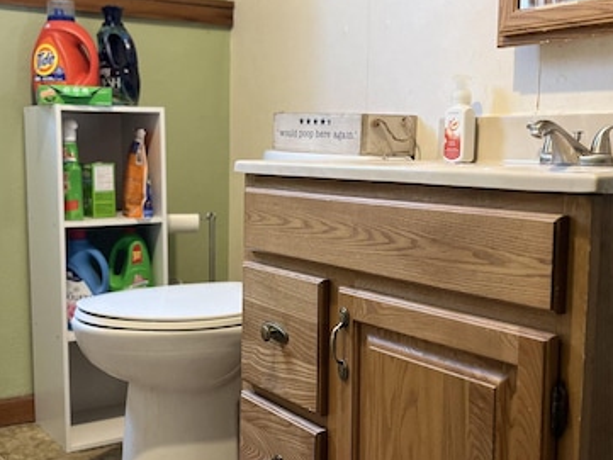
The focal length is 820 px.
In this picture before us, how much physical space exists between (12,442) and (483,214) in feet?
5.29

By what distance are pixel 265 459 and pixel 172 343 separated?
0.33 meters

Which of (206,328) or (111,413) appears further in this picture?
(111,413)

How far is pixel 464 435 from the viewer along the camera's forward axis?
3.55ft

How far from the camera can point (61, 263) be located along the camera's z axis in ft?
6.73

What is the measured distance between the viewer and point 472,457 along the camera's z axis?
107 cm

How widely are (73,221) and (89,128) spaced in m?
0.33

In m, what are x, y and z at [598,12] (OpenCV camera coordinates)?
(0.49, -0.37, 1.40)

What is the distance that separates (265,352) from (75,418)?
1.02m

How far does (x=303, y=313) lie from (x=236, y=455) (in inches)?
24.7

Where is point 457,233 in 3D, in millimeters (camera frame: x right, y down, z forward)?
(197, 4, 1082)

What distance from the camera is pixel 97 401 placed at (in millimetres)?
2329

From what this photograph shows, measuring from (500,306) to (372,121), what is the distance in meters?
0.80

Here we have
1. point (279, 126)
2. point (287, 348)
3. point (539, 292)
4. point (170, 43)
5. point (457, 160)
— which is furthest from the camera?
point (170, 43)

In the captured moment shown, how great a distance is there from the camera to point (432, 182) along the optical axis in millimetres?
1123

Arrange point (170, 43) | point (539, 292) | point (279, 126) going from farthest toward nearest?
point (170, 43)
point (279, 126)
point (539, 292)

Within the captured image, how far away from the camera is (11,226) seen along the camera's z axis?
7.35 ft

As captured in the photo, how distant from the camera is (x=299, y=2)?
7.36 feet

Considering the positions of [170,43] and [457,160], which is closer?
[457,160]

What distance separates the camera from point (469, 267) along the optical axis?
1.07 meters

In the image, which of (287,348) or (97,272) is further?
(97,272)

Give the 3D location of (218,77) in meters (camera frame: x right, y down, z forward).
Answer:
(-0.28, -0.48, 2.56)

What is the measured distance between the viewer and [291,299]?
1.39m
